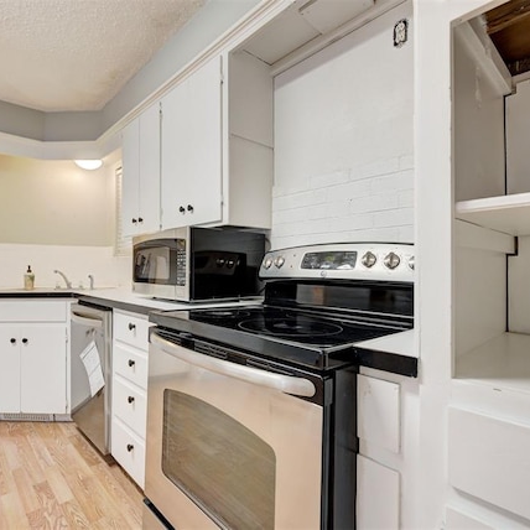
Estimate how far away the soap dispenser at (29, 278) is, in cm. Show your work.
Edges: (29, 264), (29, 290)
True span ≈ 20.7 cm
Span in the image = 290 - 264 = 26 px
Focal length ≈ 370 px
Distance = focal length × true span / span in the image = 370 × 20.7 / 26 = 294.6 cm
